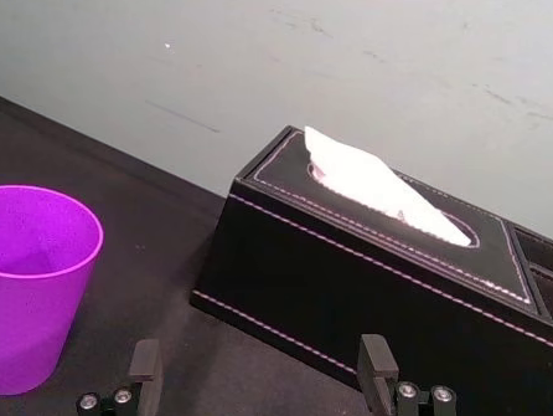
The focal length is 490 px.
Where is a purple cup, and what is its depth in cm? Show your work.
Location: (21, 244)
Edge pixels: (13, 186), (44, 381)
Size in pixels = sqrt((44 - 13)**2 + (381 - 186)**2) = 197 px
True size ~ 9.3 cm
Depth = focal length * true size / size in pixels = 490 * 9.3 / 197 = 23.1 cm
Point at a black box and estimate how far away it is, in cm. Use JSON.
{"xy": [506, 318], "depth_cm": 24.4}
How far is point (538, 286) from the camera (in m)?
0.293
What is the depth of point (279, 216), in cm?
26.7
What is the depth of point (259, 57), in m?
0.646
